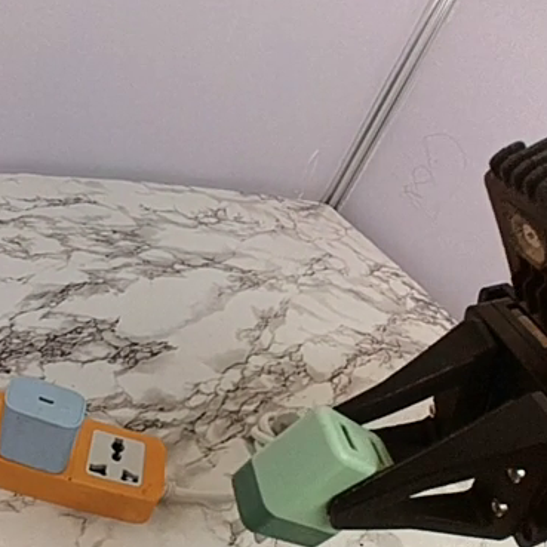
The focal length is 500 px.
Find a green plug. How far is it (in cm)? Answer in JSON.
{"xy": [325, 452], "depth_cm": 14.8}
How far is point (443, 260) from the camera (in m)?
0.84
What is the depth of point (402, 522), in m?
0.15
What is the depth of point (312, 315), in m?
0.59
